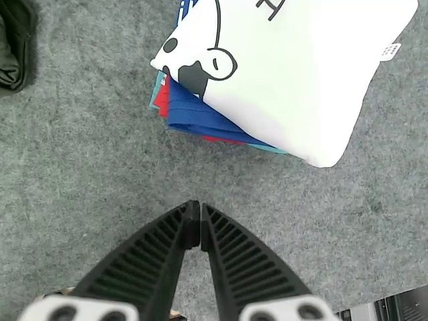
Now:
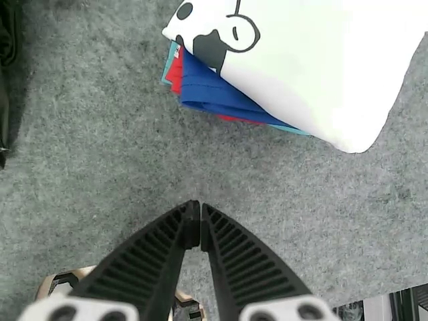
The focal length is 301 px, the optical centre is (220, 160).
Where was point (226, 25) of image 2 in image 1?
[207, 56]
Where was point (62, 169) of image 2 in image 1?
[54, 190]
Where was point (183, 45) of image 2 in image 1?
[169, 74]
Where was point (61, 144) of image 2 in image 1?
[53, 166]
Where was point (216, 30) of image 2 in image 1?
[198, 61]
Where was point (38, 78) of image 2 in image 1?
[33, 105]
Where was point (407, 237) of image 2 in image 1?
[382, 248]
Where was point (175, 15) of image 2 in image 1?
[162, 49]
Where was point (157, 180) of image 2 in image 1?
[145, 198]
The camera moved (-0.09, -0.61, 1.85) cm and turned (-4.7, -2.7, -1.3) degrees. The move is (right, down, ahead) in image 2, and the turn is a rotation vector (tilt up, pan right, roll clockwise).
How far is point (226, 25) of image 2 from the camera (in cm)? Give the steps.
Same point in image 1: (207, 56)
Lens distortion: small
With the camera's turn undone = (207, 56) rotated by (4.7, 2.7, 1.3) degrees = (224, 27)
Shift in x = 224 − 226 = -2 px, too small to triangulate
Depth by eye ≈ 18.0 cm
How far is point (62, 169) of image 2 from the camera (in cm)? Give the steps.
Same point in image 1: (54, 190)
Lens distortion: small
With the camera's turn undone = (54, 190) rotated by (4.7, 2.7, 1.3) degrees = (72, 161)
Shift in x = 72 − 62 = 10 px
Pixels from centre = 72 − 220 = -148 px
Depth = (focal length × move right − pixels from centre × move ahead) / shift = (301 × (-0.09) − (-148) × 1.85) / 10 = (-27.09 − (-273.8)) / 10 = 246.71 / 10 = 24.7 cm
